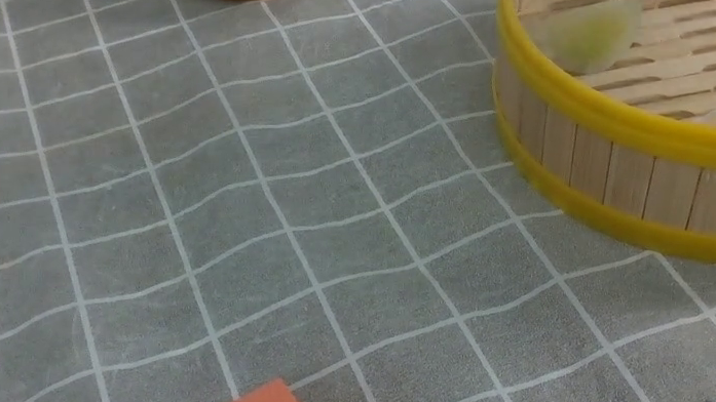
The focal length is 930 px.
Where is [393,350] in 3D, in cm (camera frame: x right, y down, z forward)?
(1.5, 6.2, 37.8)

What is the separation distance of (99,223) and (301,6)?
0.202 metres

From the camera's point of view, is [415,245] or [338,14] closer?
[415,245]

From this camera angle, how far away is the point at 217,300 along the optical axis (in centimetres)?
40.6

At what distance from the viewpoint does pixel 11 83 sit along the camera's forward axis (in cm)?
54.4

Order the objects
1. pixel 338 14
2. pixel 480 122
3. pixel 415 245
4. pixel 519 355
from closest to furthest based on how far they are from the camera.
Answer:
1. pixel 519 355
2. pixel 415 245
3. pixel 480 122
4. pixel 338 14

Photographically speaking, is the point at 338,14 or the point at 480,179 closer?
the point at 480,179

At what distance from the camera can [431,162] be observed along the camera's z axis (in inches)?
18.13

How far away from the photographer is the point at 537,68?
1.319 ft

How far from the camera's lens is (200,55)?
1.796ft

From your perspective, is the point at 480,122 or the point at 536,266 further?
the point at 480,122

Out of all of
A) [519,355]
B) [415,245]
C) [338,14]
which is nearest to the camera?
[519,355]

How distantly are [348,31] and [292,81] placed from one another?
55 mm

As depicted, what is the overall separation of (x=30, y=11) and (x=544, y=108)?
0.357 m

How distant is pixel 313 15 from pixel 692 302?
0.289 m

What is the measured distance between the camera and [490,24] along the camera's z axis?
0.543 meters

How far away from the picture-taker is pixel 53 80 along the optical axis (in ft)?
1.780

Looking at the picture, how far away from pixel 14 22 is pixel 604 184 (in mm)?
389

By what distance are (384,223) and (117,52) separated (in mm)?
221

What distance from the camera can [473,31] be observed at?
0.540m

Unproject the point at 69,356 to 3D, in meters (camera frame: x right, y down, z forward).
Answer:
(-0.122, 0.066, 0.391)

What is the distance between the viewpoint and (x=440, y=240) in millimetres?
422

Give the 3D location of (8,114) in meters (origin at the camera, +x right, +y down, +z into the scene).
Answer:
(-0.193, -0.048, 0.522)
